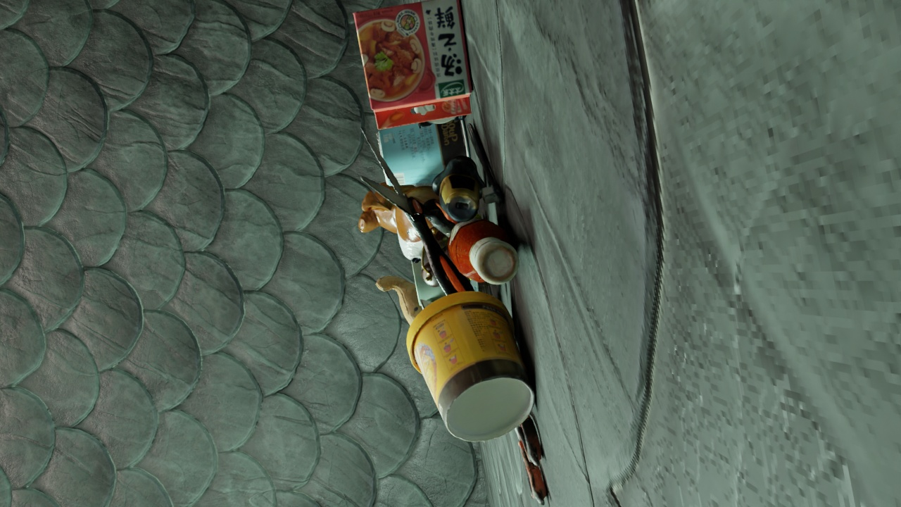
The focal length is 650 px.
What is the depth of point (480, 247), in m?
0.810
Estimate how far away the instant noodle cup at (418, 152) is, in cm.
91.4
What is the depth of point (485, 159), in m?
0.684
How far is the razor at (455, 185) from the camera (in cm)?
67.6
